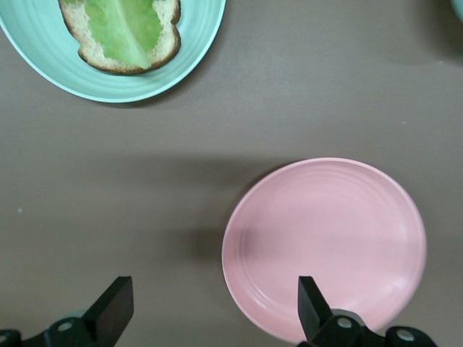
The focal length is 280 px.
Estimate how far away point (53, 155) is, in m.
0.283
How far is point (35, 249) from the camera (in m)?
0.304
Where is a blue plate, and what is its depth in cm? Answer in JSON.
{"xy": [32, 24], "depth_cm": 24.9}
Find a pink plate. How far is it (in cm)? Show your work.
Pixel: (330, 220)
Edges: (223, 264), (424, 232)
Size in the image = √((424 - 223)² + (264 - 232)²) = 204 px
Actual size ≈ 19.4 cm
Distance = focal length · actual size / size in the image = 280 · 19.4 / 204 = 26.6 cm
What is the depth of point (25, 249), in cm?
30.4
